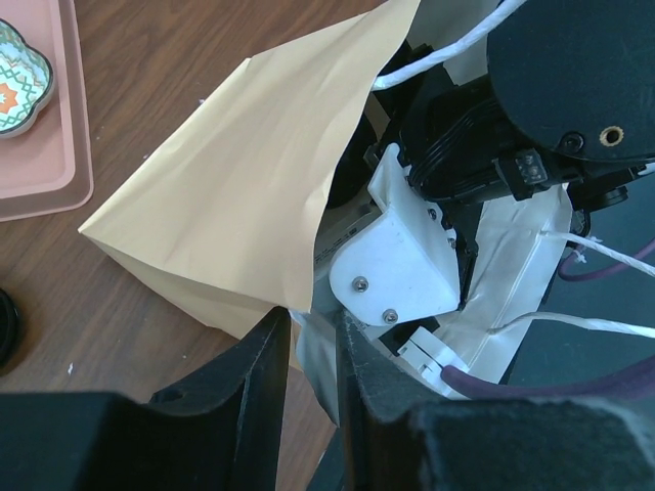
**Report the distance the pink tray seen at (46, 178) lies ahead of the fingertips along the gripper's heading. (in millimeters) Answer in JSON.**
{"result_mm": 190}

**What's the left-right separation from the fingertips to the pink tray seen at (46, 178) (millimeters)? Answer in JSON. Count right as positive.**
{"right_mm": -236}

